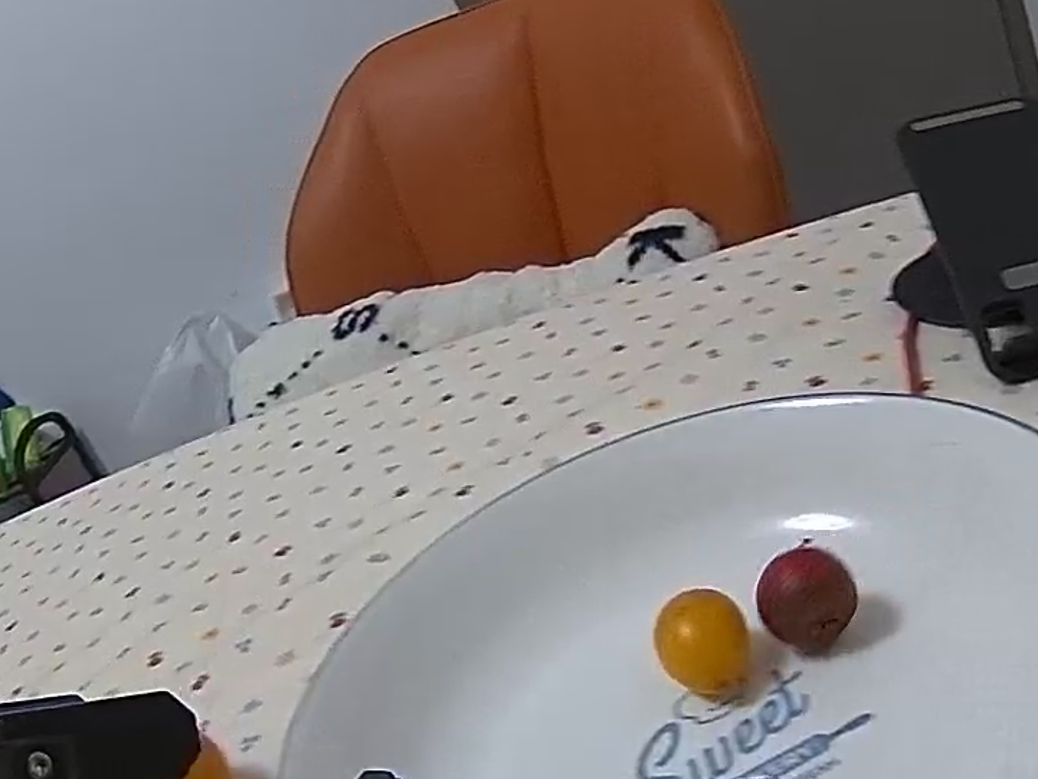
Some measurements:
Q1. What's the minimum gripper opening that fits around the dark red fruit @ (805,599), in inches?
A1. About 1.0 inches, judging by the image.

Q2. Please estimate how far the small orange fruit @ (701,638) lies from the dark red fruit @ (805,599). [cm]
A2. Approximately 2.7 centimetres.

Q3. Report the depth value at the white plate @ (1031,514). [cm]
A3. Roughly 24.0 centimetres from the viewpoint.

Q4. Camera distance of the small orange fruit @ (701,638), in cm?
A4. Somewhere near 25.9 centimetres.

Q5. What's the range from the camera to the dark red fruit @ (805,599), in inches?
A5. The dark red fruit @ (805,599) sits about 10.0 inches away.

